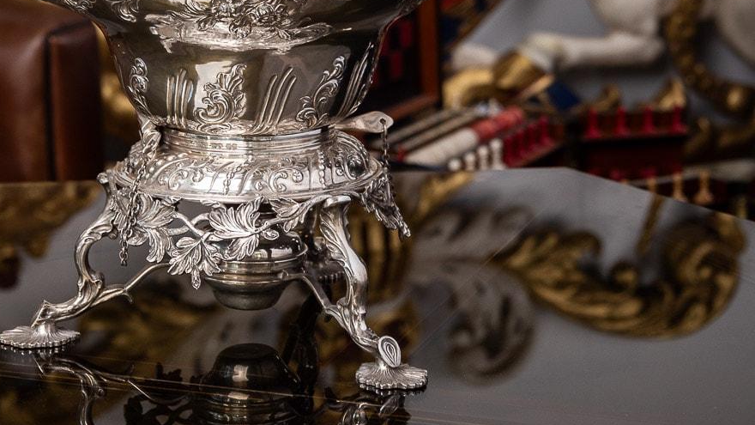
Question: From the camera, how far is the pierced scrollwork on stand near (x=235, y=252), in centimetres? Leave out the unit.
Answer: 107.7

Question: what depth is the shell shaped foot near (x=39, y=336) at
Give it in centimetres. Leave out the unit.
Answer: 110.5

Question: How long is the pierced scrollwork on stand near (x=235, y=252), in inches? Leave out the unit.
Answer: 6.2

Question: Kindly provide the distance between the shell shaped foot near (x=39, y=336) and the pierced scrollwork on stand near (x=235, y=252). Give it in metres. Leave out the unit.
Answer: 0.110

